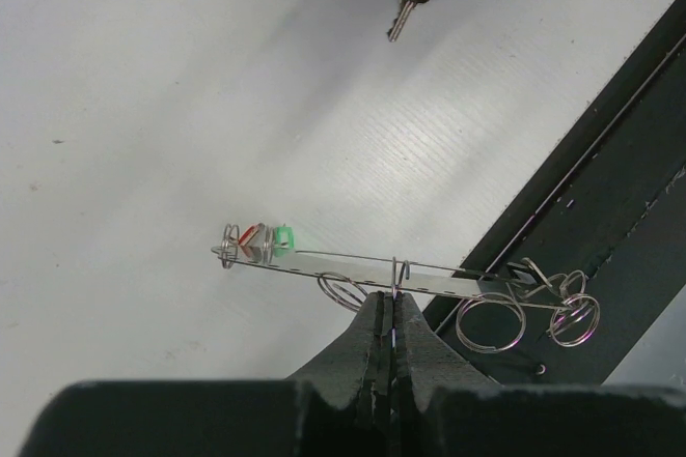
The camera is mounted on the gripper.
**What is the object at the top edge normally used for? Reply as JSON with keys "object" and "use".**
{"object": "key", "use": "opening and closing locks"}

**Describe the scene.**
A dark gripper at the bottom is at a long, thin metal strip with wire rings and small red and green pieces at its left end. Part of a key shows at the top edge on a pale surface. A wide black band crosses the right side diagonally.

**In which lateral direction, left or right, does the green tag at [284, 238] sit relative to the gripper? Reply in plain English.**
Aligning the TCP with the green tag at [284, 238] requires a shift to the left.

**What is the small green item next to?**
a small red piece and metal rings

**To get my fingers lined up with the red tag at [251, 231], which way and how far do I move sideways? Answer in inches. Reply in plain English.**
The left/right gap between the gripper fingers and the red tag at [251, 231] measures 4.1 inches left.

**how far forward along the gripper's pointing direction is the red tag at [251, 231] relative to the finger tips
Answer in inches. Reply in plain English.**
Ignoring sideways offset, the red tag at [251, 231] is ahead of the fingertips along the gripper's pointing direction by 5.1 inches.

